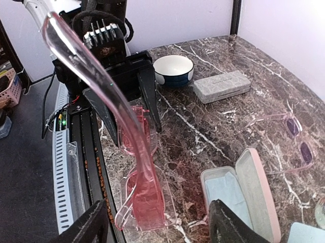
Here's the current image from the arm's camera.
Q: From where this photo was taken, how far away is the closed grey case at (222, 86)? Don't use digits.
A: Forty-three centimetres
Q: How far is the spot at (243, 32) from me, looking through this camera? Don't use digits.
A: Seventy-three centimetres
Q: For the spot at (83, 108) and the thin-framed sunglasses at (306, 151), whose distance to the camera is larger?
A: The spot at (83, 108)
Q: From where the camera stands, is the spot at (241, 117) or the spot at (54, 198) closer?
A: The spot at (54, 198)
Q: does the bowl at (173, 68) sit further than 30 centimetres away from the lens
True or false?
A: True
Q: How much distance separates the camera from the spot at (155, 157)? Don't use digits.
A: Thirty-five centimetres
Q: Looking at this photo, what's the depth of the spot at (255, 110)? Don't use digits.
A: Forty-one centimetres
Q: What is the depth value of the spot at (247, 32)? Don't use digits.
A: Seventy centimetres
